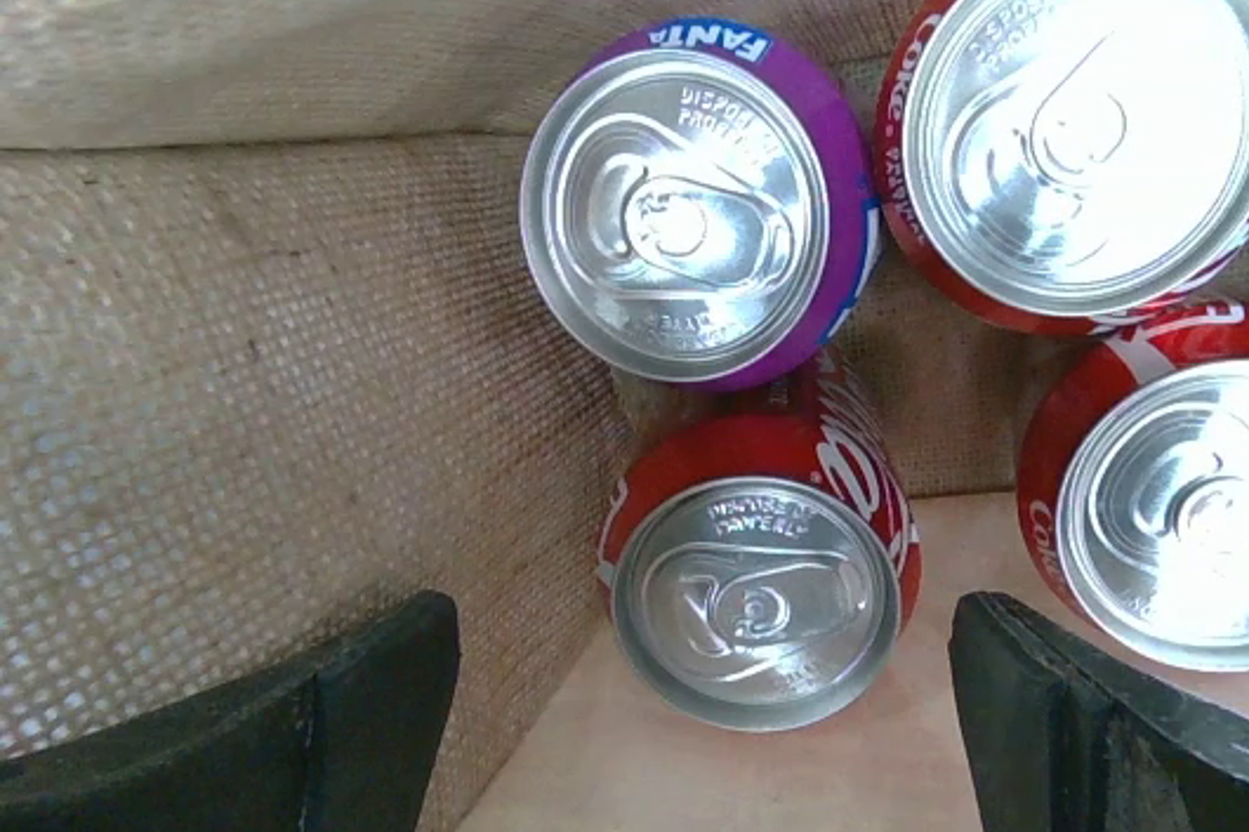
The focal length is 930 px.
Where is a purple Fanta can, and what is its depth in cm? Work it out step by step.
Location: (698, 210)
Endpoints: (602, 357), (802, 57)
Span in the image = sqrt((802 - 602)^2 + (357 - 57)^2) = 361 px
Physical span: about 6.0 cm
Depth = focal length * physical span / span in the image = 930 * 6.0 / 361 = 15.5 cm
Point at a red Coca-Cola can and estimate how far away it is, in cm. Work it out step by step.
Location: (757, 552)
Endpoints: (617, 635), (903, 496)
Span in the image = sqrt((903 - 617)^2 + (635 - 496)^2) = 318 px
Physical span: about 5.9 cm
Depth = focal length * physical span / span in the image = 930 * 5.9 / 318 = 17.3 cm
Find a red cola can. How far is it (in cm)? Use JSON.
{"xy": [1087, 95], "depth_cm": 13.5}
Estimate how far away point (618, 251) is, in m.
0.156
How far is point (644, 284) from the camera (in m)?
0.158
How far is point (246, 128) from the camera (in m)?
0.125
